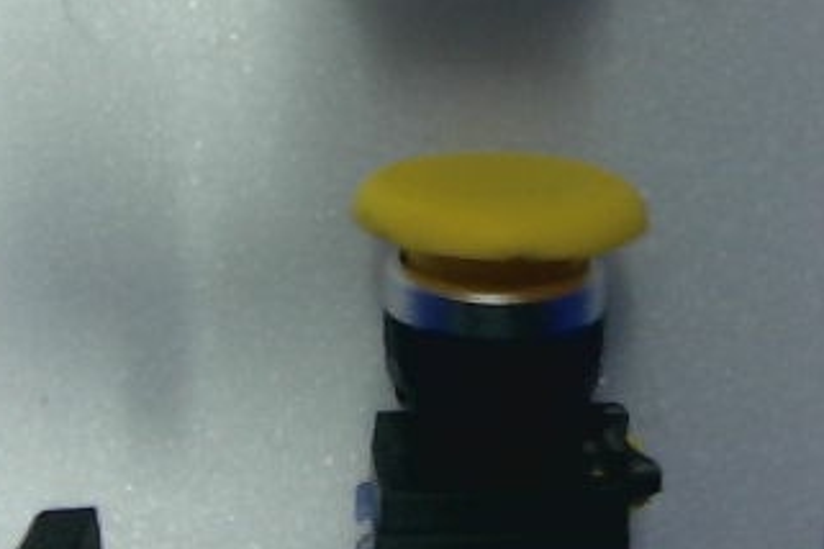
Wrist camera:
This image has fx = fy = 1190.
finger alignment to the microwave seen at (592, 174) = No microwave visible.
planar end effector move to the yellow-capped button seen at (494, 383) = Right 0.2 centimetres, then up 2.3 centimetres.
